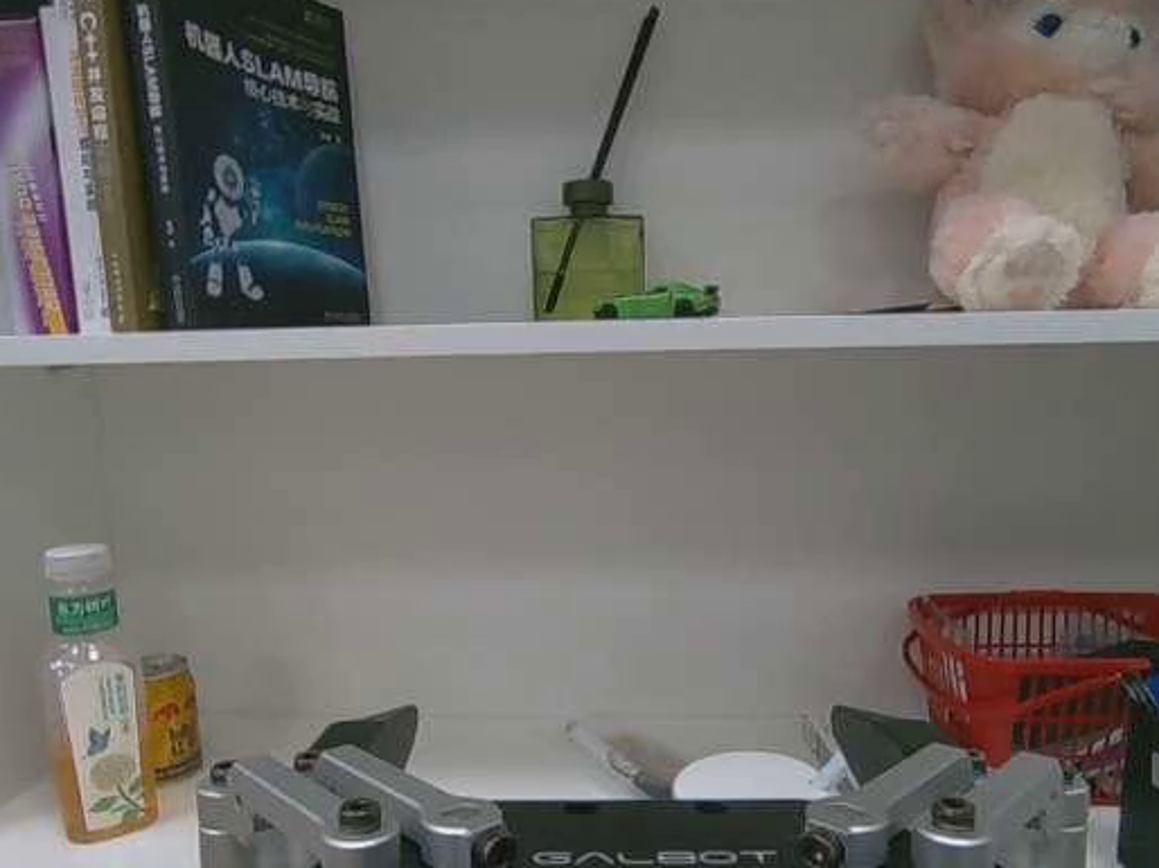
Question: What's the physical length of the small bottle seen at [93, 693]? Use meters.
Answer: About 0.207 m, I think.

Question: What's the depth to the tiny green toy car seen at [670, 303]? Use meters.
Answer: It's 0.534 m away.

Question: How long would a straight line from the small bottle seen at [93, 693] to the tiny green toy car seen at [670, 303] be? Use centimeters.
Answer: About 46.0 cm.

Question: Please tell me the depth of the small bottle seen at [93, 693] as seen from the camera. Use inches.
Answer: Approximately 23.5 in.

